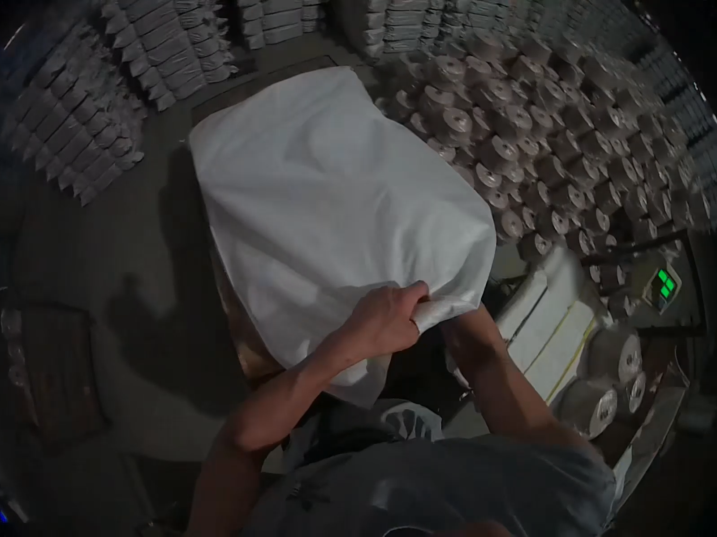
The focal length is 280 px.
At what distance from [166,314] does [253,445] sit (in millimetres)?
1723

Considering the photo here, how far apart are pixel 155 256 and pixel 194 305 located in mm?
461

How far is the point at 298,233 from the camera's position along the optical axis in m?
0.52

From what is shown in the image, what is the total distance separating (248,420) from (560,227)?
1897 millimetres

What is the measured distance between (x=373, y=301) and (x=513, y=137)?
1.50m

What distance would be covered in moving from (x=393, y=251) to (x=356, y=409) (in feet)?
1.17

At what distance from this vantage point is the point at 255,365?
64.2 cm

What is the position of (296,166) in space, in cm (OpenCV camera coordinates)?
(-13.0, -21.8, 54.8)

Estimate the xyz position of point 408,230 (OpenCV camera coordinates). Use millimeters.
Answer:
(83, -64, 452)

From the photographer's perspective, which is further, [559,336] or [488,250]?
[559,336]

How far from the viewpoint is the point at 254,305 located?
55.3 centimetres

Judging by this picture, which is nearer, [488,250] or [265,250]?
[488,250]

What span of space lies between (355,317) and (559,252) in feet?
2.66

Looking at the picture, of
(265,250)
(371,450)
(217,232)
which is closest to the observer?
(371,450)

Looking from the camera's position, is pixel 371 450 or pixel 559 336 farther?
pixel 559 336

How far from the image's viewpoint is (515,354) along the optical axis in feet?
2.32

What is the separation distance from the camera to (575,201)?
49.99 inches

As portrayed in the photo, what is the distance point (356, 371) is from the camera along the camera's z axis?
458 millimetres

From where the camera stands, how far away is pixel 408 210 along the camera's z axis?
457mm

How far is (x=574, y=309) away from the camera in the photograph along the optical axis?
725mm

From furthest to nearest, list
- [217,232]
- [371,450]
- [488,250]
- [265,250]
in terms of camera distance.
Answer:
[217,232] > [265,250] > [488,250] > [371,450]

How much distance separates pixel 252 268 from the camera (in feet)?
1.83

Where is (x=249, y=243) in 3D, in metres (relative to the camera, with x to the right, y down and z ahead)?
(-0.238, -0.055, 0.570)
